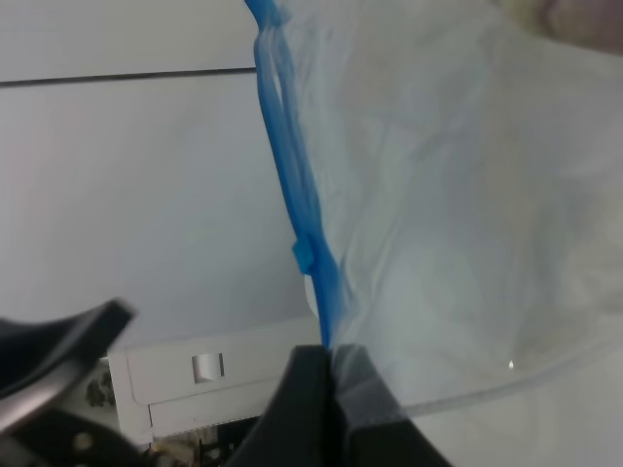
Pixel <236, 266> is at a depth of 33.7 inches.
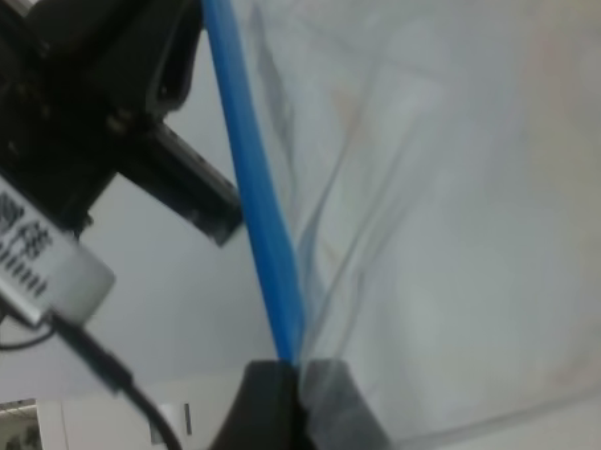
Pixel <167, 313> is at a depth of 33.8 inches.
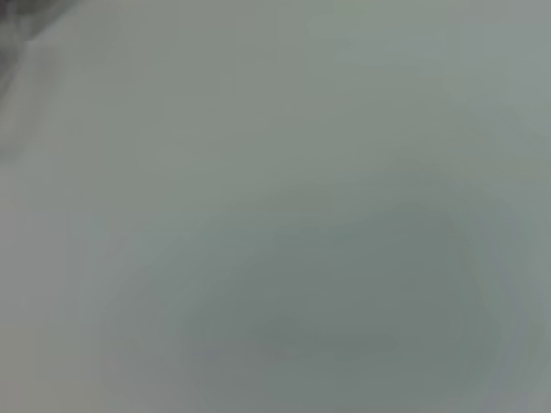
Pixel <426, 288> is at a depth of 18.0 inches.
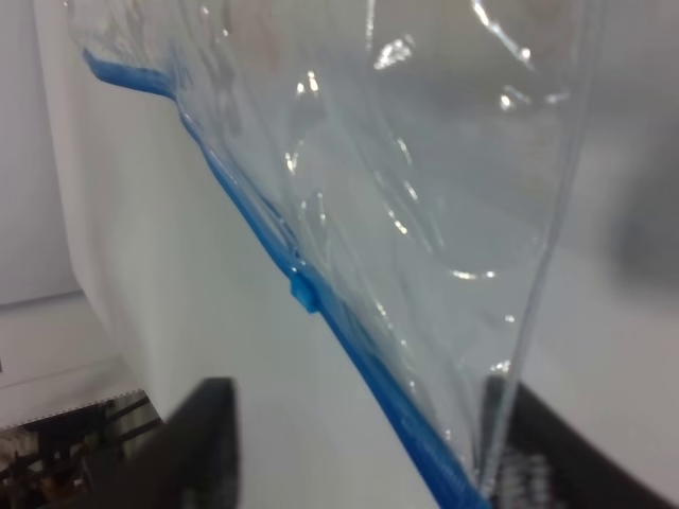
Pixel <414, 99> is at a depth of 7.2 inches.
